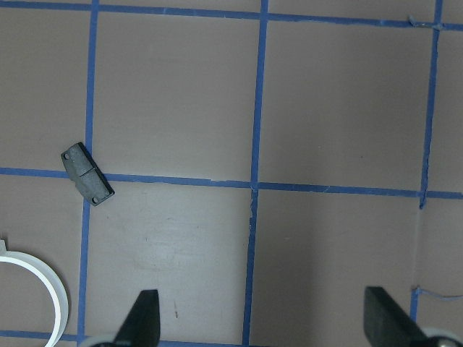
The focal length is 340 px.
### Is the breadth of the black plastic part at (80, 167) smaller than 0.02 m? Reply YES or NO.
NO

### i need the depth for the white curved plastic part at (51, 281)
0.469 m

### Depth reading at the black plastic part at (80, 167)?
0.472 m

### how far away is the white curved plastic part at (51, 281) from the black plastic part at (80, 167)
0.165 m

